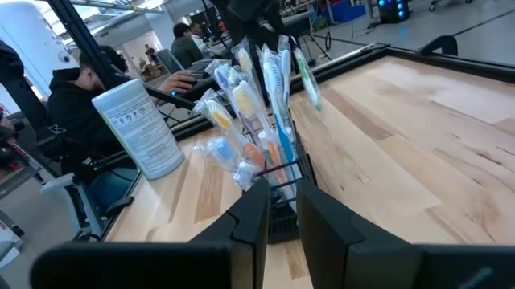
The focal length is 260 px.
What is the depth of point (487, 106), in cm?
37.8
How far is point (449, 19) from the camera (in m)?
3.490
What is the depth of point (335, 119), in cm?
52.2
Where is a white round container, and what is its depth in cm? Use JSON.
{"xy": [125, 107], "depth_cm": 53.5}
